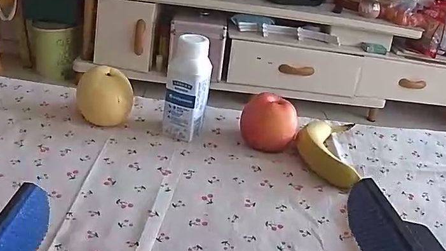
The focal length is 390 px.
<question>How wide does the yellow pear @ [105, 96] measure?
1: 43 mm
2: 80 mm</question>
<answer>2</answer>
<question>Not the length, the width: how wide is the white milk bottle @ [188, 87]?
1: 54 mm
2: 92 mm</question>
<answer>1</answer>
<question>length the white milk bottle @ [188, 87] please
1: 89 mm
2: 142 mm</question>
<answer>2</answer>
